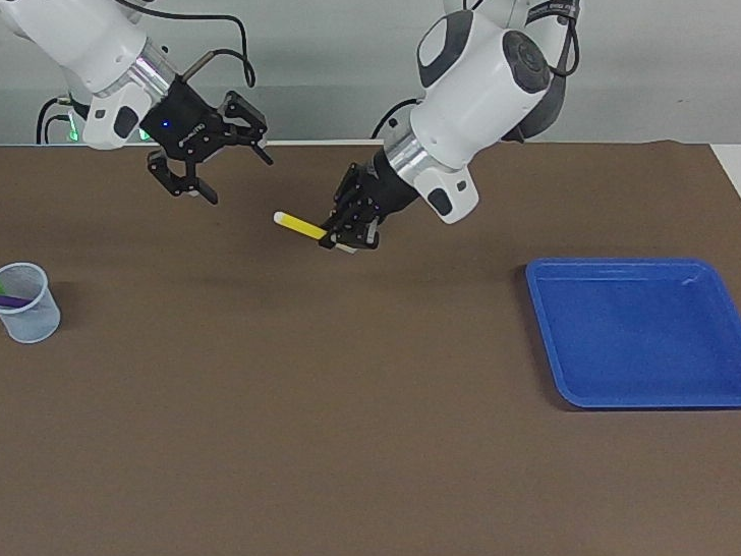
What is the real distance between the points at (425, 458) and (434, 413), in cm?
6.9
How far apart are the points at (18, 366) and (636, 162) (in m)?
1.187
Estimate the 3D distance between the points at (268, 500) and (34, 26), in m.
0.640
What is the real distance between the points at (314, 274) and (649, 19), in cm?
139.4
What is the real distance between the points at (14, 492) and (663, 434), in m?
0.921
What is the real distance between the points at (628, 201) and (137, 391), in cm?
94.4
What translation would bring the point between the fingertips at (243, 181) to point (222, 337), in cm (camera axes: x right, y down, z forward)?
-4.9, 22.4, 17.6
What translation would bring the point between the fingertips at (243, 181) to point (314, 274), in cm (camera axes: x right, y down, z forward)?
9.8, 12.5, 25.3
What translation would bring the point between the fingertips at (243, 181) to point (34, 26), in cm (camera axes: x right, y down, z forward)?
-18.4, -12.1, -21.3
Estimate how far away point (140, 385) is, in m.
0.943
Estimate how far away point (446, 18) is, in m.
0.685
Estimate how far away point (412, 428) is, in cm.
91.1
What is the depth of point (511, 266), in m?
1.076
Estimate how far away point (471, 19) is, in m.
0.675
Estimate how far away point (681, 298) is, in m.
1.047
